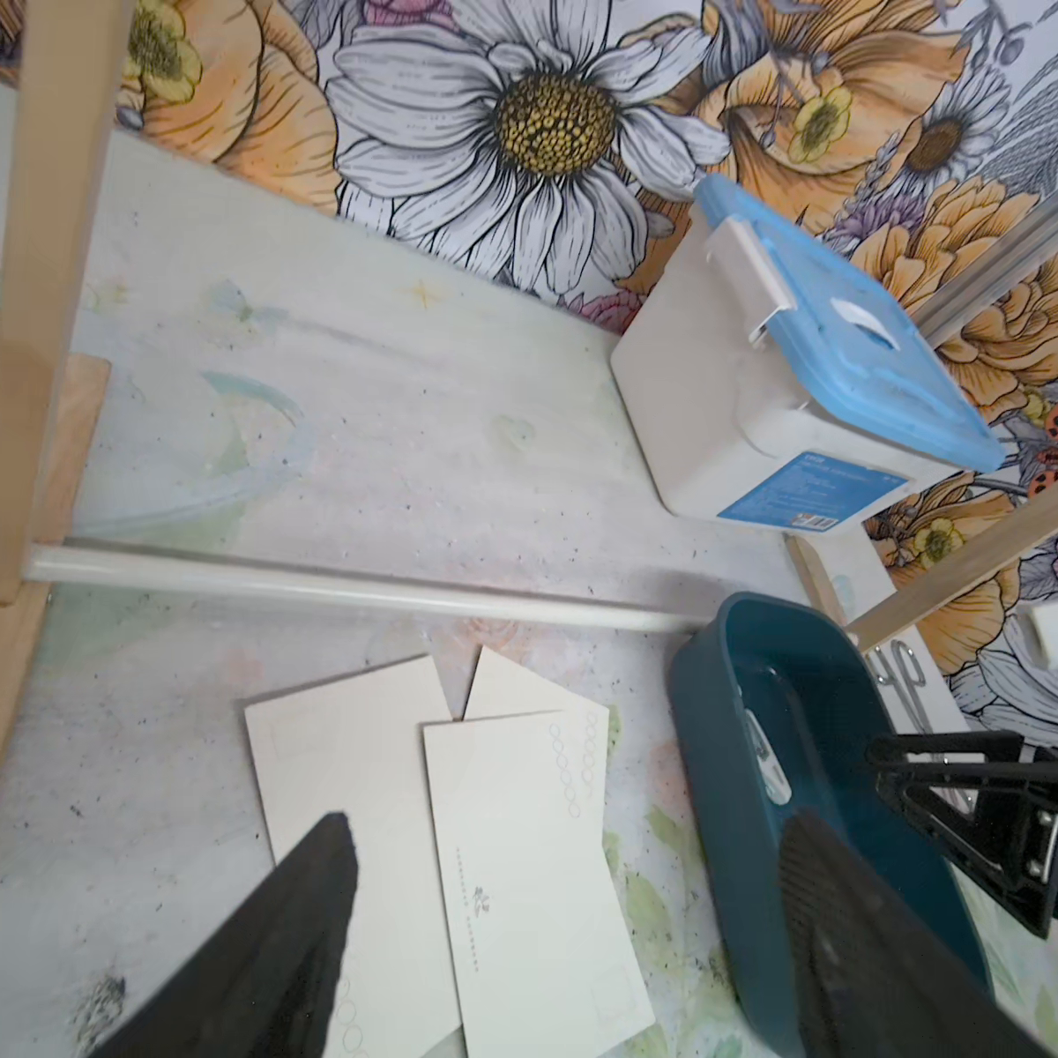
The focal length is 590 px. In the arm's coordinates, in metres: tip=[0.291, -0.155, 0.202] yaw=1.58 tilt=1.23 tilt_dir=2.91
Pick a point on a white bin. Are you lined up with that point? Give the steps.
White bin: pixel (797, 406)
Where the gripper would land if it went straight down: (284, 956)
Gap right in the image ≈ 0.223 m
Gap up in the image ≈ 0.294 m
Image right, in the arm's axes = (cos(yaw), sin(yaw)) = (cos(1.58), sin(1.58)) = (-0.009, 1.000)
Image up, in the arm's axes = (-sin(yaw), cos(yaw)) = (-1.000, -0.009)
Move = gap right × image right + gap up × image up = 0.223 × (-0.009, 1.000) + 0.294 × (-1.000, -0.009) = (-0.296, 0.220) m
New position = tip + move = (0.291, -0.155) + (-0.296, 0.220) = (-0.005, 0.065) m
Length of the move = √((-0.296)² + 0.220²) = 0.369 m
Lined up (within 0.02 m)? 0.369 ≥ 0.02, so no
